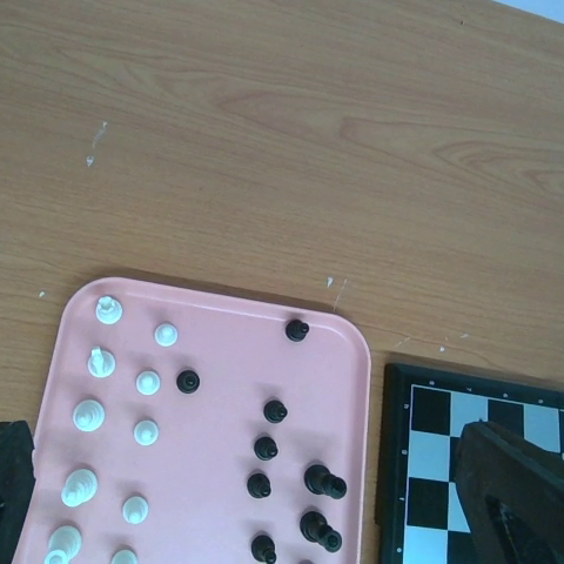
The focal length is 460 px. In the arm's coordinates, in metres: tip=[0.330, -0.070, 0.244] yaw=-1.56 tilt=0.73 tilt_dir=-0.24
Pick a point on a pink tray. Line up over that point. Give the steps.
Pink tray: at (203, 519)
Where the gripper would land: (173, 422)
Error right in the image ≈ 0.022 m
Error up in the image ≈ -0.062 m
Image right, in the arm's axes = (cos(yaw), sin(yaw)) = (cos(-1.56), sin(-1.56)) = (0.011, -1.000)
Image up, in the arm's axes = (-sin(yaw), cos(yaw)) = (1.000, 0.011)
Move = error right * image right + error up * image up = 0.022 * (0.011, -1.000) + (-0.062) * (1.000, 0.011) = (-0.062, -0.023) m
Target = tip + move = (0.330, -0.070) + (-0.062, -0.023) = (0.268, -0.093) m
Distance to move = sqrt((-0.062)^2 + (-0.023)^2) = 0.066 m
Lined up before the move (within 0.02 m)? 0.066 >= 0.02, so no
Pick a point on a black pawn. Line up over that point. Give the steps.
Black pawn: at (321, 482)
Where the gripper would land: (173, 422)
Error right in the image ≈ 0.099 m
Error up in the image ≈ -0.039 m
Image right, in the arm's axes = (cos(yaw), sin(yaw)) = (cos(-1.56), sin(-1.56)) = (0.011, -1.000)
Image up, in the arm's axes = (-sin(yaw), cos(yaw)) = (1.000, 0.011)
Move = error right * image right + error up * image up = 0.099 * (0.011, -1.000) + (-0.039) * (1.000, 0.011) = (-0.038, -0.099) m
Target = tip + move = (0.330, -0.070) + (-0.038, -0.099) = (0.292, -0.169) m
Distance to move = sqrt((-0.038)^2 + (-0.099)^2) = 0.106 m
Lined up before the move (within 0.02 m)? 0.106 >= 0.02, so no
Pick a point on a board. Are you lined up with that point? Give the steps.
Board: at (430, 404)
Where the gripper would land: (173, 422)
Error right in the image ≈ 0.186 m
Error up in the image ≈ 0.011 m
Image right, in the arm's axes = (cos(yaw), sin(yaw)) = (cos(-1.56), sin(-1.56)) = (0.011, -1.000)
Image up, in the arm's axes = (-sin(yaw), cos(yaw)) = (1.000, 0.011)
Move = error right * image right + error up * image up = 0.186 * (0.011, -1.000) + 0.011 * (1.000, 0.011) = (0.013, -0.186) m
Target = tip + move = (0.330, -0.070) + (0.013, -0.186) = (0.343, -0.256) m
Distance to move = sqrt(0.013^2 + (-0.186)^2) = 0.186 m
Lined up (within 0.02 m)? 0.186 >= 0.02, so no
